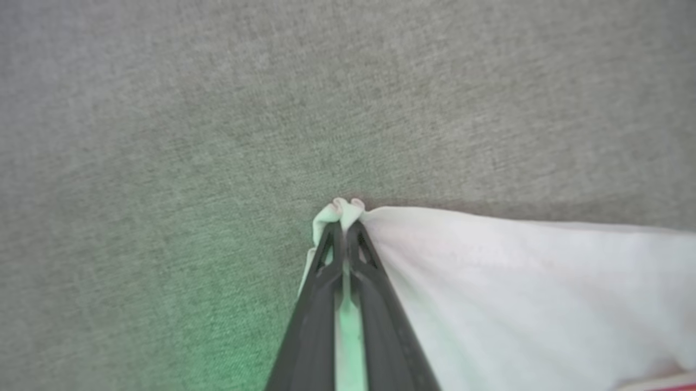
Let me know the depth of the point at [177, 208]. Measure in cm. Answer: I'd estimate 10.5 cm.
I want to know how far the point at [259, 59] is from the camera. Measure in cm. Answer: Looks like 10.0 cm.
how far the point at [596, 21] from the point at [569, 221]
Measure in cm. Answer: It comes to 7.6 cm.
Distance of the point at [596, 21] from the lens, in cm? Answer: 9.5 cm from the camera.
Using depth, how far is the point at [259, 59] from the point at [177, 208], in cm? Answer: Best guess: 6.6 cm.
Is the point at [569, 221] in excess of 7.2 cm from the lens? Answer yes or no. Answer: Yes
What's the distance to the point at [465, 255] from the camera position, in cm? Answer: The point at [465, 255] sits about 9.3 cm away.
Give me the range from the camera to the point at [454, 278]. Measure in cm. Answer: 9.3 cm from the camera.
